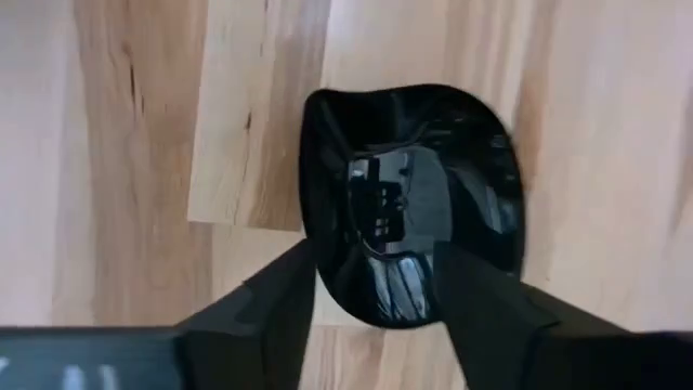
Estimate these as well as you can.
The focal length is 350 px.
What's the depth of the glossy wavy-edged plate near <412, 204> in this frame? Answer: about 13.7 centimetres
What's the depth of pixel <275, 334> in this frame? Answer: about 6.2 centimetres
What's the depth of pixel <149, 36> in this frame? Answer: about 12.6 centimetres
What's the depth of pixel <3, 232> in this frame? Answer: about 12.4 centimetres
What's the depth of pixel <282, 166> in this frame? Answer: about 14.2 centimetres
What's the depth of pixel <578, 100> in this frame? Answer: about 16.8 centimetres
